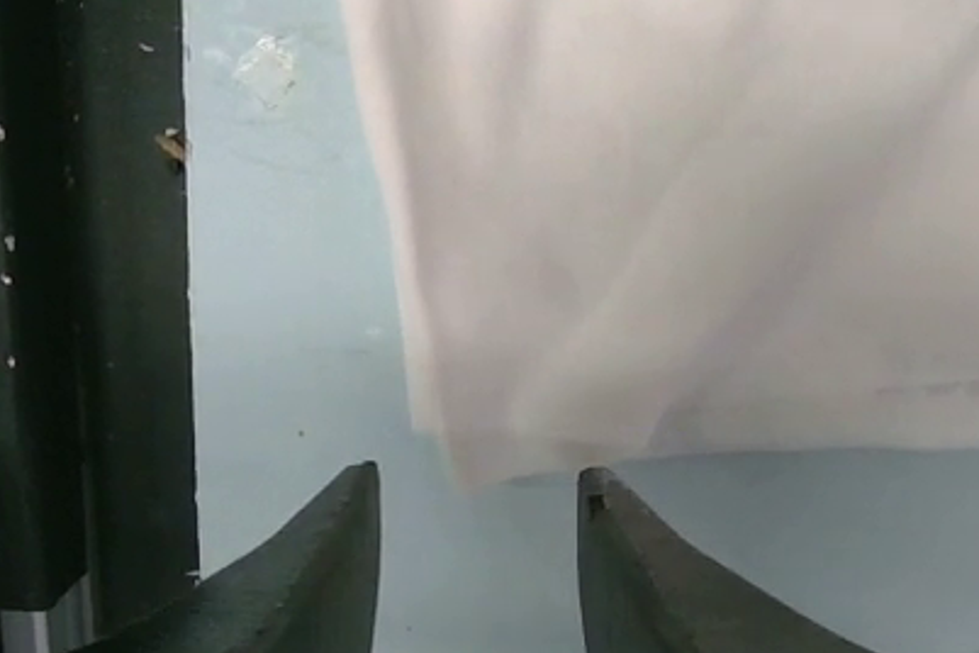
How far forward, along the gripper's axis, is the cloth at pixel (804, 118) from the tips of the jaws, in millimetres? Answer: ~58 mm
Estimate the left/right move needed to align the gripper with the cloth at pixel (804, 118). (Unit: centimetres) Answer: Right: 5.7 cm
